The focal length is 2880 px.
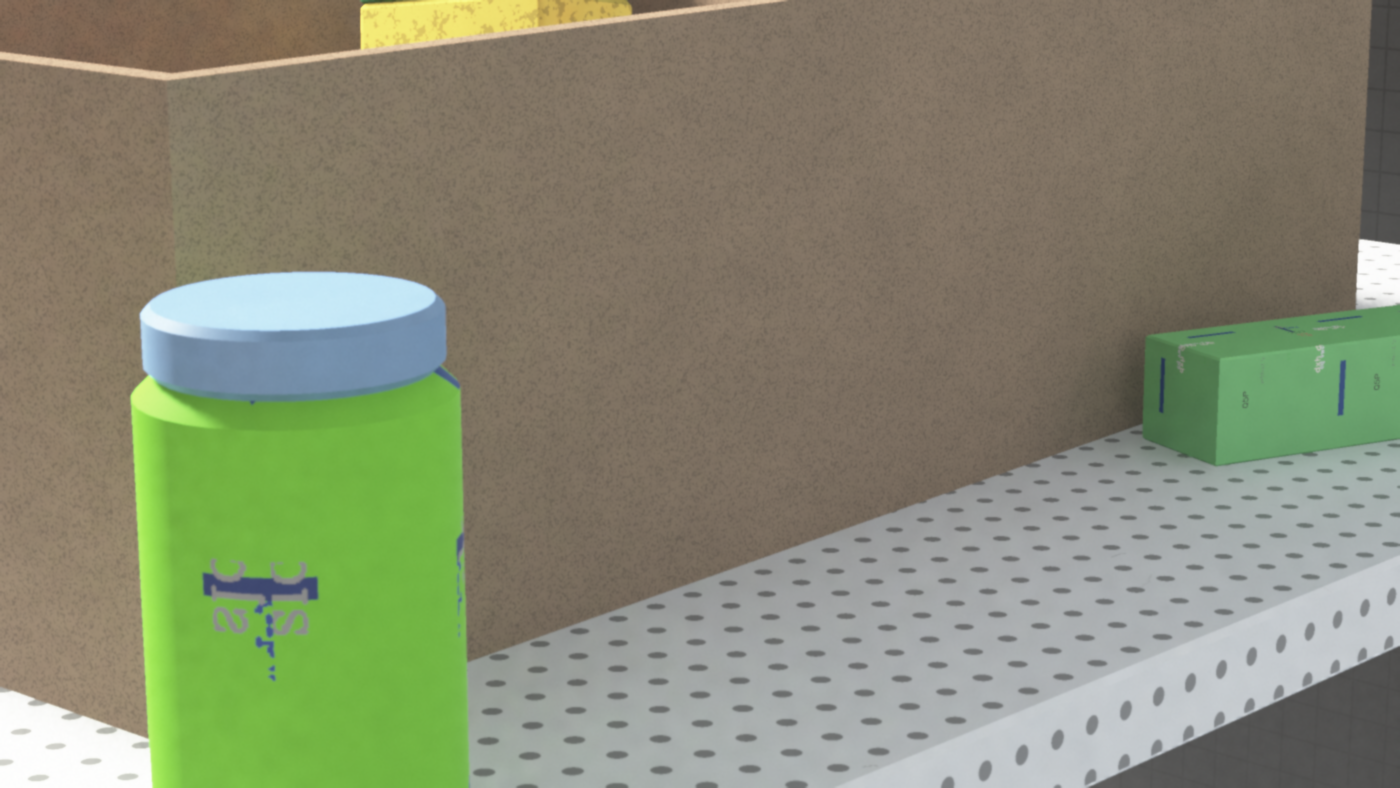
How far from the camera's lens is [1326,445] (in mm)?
1007

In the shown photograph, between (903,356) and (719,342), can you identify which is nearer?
(719,342)

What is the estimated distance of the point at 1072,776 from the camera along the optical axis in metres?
0.770

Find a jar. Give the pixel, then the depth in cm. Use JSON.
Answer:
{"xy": [301, 535], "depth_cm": 59.4}

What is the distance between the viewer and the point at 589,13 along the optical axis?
1135mm

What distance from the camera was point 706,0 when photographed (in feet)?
4.399

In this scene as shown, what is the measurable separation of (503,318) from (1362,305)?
22.72 inches

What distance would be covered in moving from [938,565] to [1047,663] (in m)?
0.094

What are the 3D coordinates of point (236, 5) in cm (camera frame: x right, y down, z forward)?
(-19.3, -16.2, 119.8)

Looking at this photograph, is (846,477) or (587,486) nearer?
(587,486)

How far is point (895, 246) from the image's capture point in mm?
913

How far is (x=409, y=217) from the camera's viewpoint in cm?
74.8

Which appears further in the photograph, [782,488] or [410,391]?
[782,488]

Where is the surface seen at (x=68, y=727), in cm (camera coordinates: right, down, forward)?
(-16.3, 8.6, 74.2)

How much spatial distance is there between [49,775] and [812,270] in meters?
0.292

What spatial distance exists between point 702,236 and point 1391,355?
0.981 feet

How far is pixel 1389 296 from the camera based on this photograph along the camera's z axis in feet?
4.150

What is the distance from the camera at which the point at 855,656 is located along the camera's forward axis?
79.4cm
